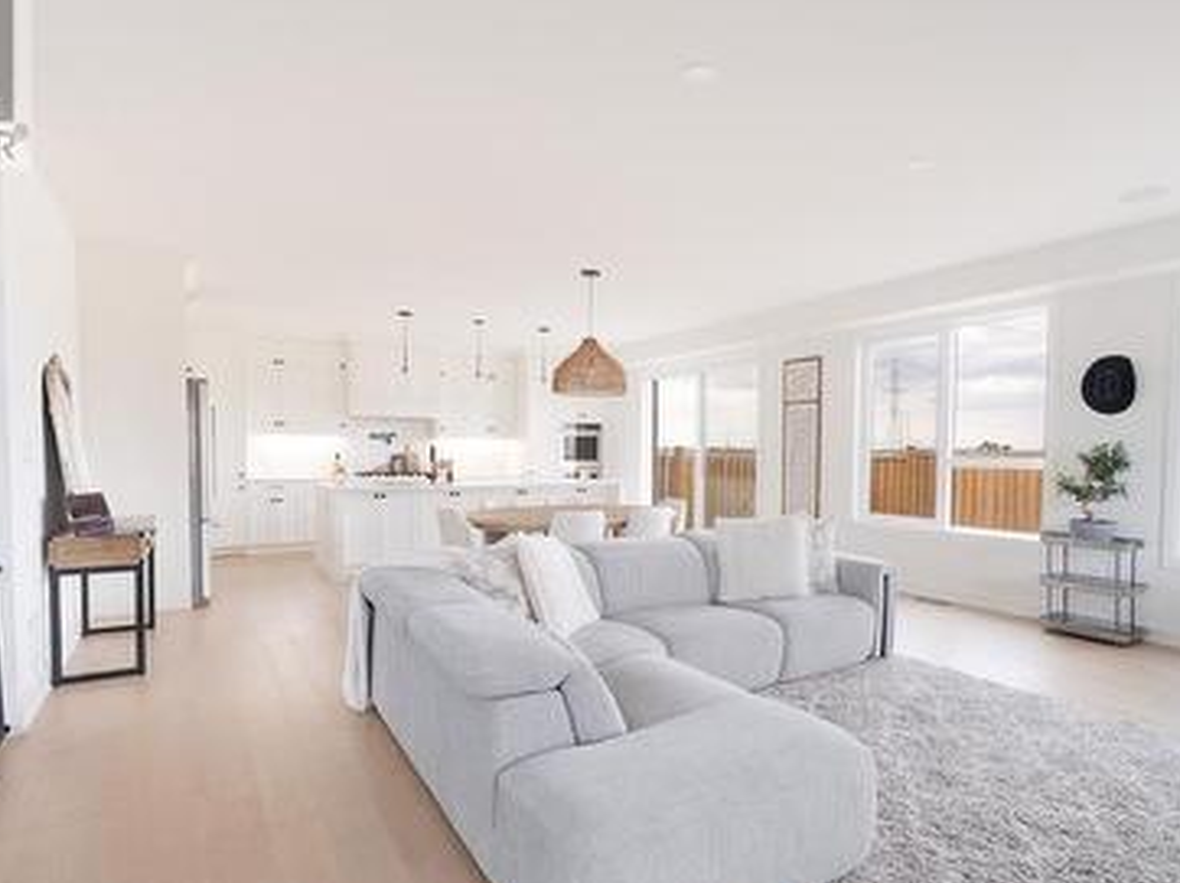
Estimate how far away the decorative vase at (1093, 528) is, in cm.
487.1
